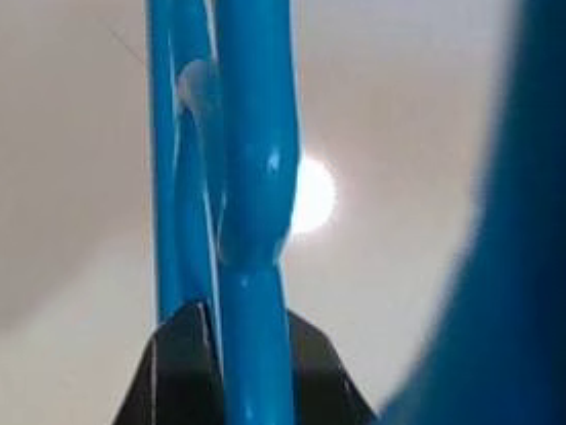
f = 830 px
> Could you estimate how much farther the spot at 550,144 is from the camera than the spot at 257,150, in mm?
21 mm
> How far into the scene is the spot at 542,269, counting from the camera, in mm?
80 mm
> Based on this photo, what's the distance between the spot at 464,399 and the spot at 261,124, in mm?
29 mm
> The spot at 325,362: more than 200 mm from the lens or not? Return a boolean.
false
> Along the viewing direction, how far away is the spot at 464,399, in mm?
72 mm
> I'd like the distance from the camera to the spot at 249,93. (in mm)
63 mm
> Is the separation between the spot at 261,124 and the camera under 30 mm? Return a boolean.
false
